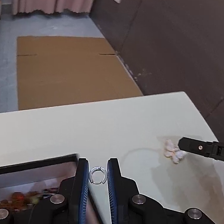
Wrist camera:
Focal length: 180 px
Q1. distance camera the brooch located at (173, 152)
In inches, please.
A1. Maybe 11 in.

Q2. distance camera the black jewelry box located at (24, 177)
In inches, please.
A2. Maybe 6 in.

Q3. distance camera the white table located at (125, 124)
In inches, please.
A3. Maybe 11 in.

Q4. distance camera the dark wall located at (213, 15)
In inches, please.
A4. Maybe 23 in.

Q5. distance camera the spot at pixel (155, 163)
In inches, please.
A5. Maybe 10 in.

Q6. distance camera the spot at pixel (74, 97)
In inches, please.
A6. Maybe 35 in.

